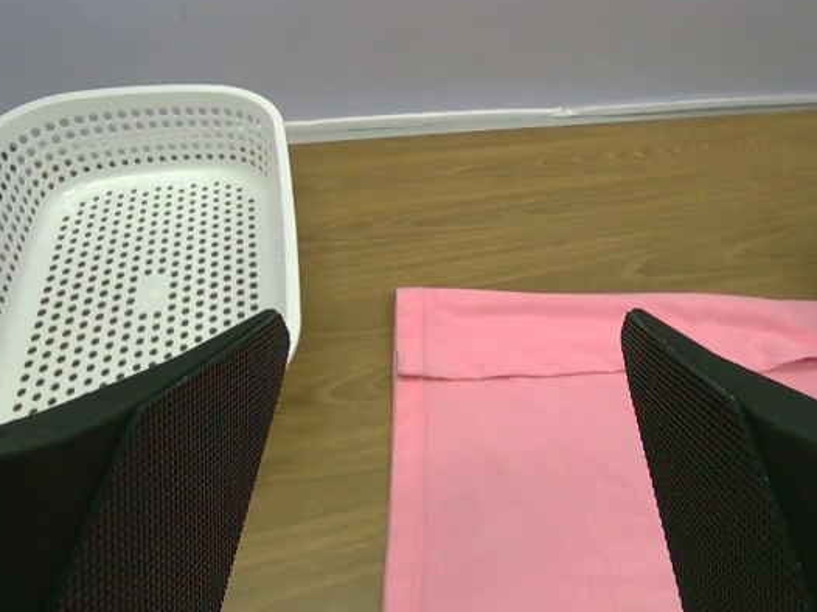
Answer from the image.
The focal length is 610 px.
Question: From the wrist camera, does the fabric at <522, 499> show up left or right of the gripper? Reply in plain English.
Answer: My answer: right.

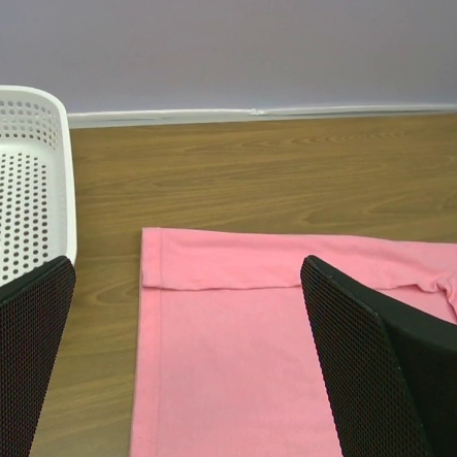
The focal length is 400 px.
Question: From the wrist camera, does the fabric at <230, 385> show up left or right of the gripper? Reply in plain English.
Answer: My answer: right.

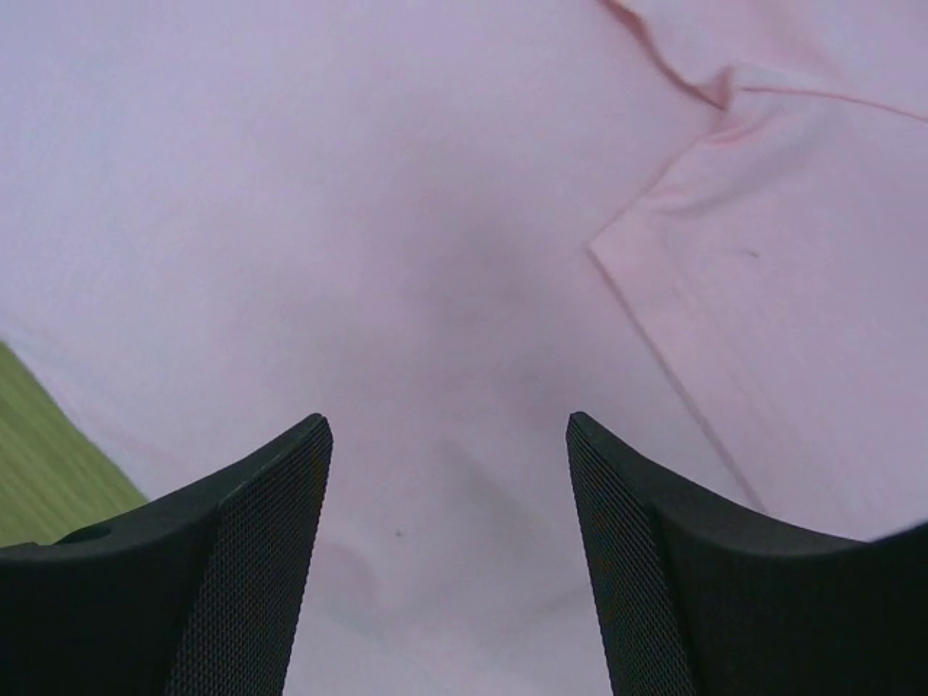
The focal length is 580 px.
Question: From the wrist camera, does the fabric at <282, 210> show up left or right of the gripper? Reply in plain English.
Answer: My answer: left.

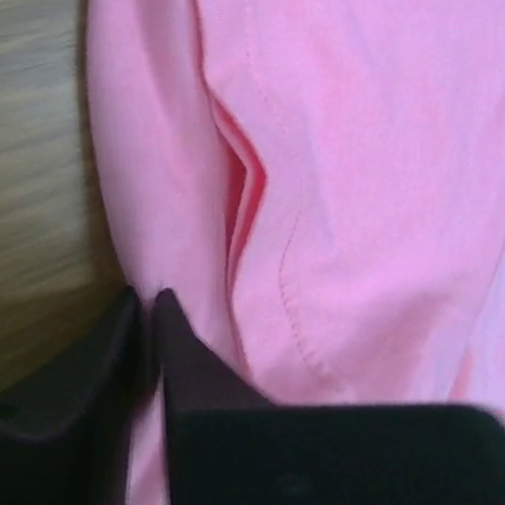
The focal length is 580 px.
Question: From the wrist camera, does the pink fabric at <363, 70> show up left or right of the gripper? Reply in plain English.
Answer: My answer: right.

